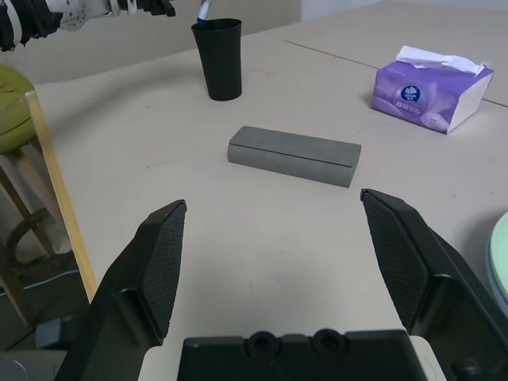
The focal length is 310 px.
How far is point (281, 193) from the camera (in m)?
0.355
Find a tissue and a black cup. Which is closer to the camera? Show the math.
Tissue: pixel (432, 90), depth: about 40.5 cm
Black cup: pixel (217, 36), depth: about 48.0 cm
Compare the depths: 40.5 < 48.0
Answer: tissue
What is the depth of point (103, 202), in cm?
36.3
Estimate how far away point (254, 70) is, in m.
0.665
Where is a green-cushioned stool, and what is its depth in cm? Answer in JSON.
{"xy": [18, 134], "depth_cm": 73.0}
